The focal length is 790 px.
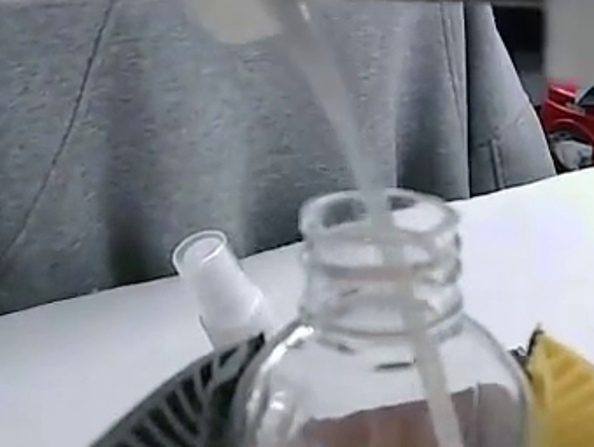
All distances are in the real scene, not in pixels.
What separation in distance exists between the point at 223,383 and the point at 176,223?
0.442m

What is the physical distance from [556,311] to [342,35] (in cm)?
22.0

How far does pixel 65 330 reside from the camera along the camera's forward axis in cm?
49.3

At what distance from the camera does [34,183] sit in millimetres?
522

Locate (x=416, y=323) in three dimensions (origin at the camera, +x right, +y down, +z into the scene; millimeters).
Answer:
(15, 12, 98)

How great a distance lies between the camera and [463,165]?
0.580m

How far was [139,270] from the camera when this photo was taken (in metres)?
0.558

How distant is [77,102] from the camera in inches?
19.83

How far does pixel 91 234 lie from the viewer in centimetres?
54.3

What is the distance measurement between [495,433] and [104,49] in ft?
1.438

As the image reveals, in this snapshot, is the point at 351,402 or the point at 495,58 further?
the point at 495,58

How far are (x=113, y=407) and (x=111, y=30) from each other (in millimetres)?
221

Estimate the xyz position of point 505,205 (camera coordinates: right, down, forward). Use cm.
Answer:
(14.3, -1.2, 53.3)

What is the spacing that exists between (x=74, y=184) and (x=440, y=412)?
1.510ft

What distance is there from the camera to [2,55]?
486mm

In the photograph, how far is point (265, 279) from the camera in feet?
1.659

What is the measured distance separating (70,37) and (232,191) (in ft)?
0.466

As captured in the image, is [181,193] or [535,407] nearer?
[535,407]

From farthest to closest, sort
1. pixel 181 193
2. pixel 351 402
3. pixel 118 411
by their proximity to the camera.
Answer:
pixel 181 193 → pixel 118 411 → pixel 351 402

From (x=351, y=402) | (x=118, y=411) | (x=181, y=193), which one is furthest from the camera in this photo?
(x=181, y=193)

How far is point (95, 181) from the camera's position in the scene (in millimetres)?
527

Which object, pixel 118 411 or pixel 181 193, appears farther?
pixel 181 193

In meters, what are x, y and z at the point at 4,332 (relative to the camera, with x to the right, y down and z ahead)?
(-0.176, 0.065, 0.503)
